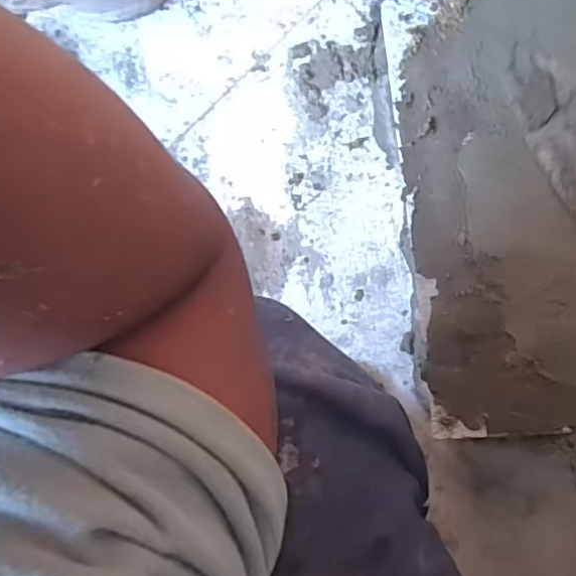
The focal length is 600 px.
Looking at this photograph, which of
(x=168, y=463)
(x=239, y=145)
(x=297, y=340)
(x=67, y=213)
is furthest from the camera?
(x=239, y=145)

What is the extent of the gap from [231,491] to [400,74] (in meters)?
0.362

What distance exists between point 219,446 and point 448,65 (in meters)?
0.361

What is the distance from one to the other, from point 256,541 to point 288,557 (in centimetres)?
6.5

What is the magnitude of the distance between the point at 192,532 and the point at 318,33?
565mm

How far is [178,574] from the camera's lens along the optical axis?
16.2 cm

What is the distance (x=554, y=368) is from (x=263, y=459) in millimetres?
304

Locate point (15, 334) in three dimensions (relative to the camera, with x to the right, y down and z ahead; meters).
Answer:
(-0.058, 0.010, 0.147)

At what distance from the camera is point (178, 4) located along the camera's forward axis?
66.2 cm

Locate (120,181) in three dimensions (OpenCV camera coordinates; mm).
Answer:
(-37, -25, 148)

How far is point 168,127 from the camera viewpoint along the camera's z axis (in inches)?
26.45

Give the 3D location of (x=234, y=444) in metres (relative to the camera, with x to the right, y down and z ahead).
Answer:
(-0.013, 0.045, 0.182)

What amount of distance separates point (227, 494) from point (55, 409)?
52 millimetres

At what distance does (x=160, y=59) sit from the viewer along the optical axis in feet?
2.214

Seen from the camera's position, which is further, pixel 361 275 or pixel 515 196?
pixel 361 275

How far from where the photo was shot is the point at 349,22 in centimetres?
61.2

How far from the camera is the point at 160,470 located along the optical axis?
0.546ft

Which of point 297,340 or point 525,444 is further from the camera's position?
point 525,444

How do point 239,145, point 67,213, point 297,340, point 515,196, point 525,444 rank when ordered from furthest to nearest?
point 239,145
point 525,444
point 515,196
point 297,340
point 67,213

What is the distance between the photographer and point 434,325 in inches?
17.42

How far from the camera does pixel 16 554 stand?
5.62 inches

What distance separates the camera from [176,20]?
2.179ft
